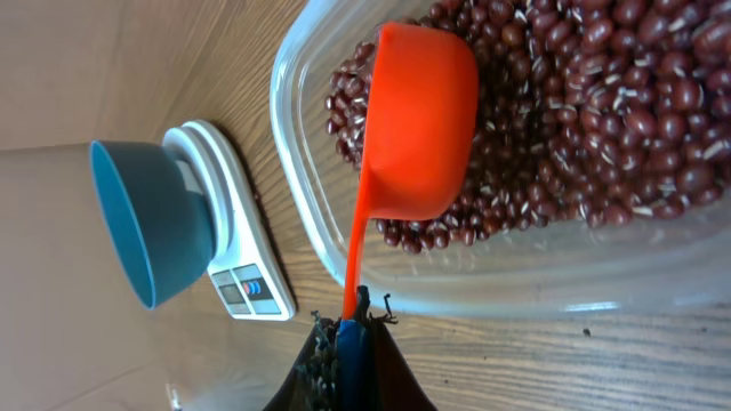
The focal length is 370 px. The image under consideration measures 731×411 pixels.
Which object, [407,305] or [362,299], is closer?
[362,299]

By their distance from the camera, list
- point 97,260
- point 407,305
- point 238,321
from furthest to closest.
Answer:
point 97,260 → point 238,321 → point 407,305

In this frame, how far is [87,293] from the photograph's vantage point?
93.9 centimetres

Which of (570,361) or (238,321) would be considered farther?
(238,321)

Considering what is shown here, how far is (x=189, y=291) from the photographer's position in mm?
625

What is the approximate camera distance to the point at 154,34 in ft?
1.466

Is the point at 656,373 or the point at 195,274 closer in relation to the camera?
the point at 656,373

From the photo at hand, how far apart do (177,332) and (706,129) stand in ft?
2.884

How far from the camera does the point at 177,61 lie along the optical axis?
41.5 cm

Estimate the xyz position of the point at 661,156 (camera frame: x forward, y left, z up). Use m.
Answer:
(0.094, -0.077, 0.012)

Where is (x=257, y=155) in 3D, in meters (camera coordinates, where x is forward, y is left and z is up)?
(0.337, 0.095, 0.044)

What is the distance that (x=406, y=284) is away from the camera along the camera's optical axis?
140mm

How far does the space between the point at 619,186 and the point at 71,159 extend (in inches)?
46.55

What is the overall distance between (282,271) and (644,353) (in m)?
0.284

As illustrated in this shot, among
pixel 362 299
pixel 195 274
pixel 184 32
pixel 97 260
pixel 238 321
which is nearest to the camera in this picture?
pixel 362 299

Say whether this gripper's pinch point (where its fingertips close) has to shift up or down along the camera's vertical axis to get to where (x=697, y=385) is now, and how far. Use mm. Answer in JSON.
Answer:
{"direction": "down", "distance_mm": 34}

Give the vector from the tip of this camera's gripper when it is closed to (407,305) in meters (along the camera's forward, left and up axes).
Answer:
(0.040, -0.016, -0.002)

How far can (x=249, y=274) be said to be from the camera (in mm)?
366

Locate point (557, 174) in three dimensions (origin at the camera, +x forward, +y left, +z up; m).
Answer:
(0.128, -0.068, 0.010)

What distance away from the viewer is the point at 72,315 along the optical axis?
0.913 meters

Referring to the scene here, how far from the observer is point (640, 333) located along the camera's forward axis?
0.485ft

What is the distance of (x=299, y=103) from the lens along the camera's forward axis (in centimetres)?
15.9

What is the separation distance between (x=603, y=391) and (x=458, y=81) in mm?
155

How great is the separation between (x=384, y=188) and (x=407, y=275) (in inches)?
5.43

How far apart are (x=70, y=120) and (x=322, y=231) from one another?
0.906 m

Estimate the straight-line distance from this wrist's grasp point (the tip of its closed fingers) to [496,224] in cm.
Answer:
7.9

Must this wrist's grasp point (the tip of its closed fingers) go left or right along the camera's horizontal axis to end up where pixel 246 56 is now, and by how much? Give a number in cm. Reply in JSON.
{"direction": "left", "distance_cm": 9.7}
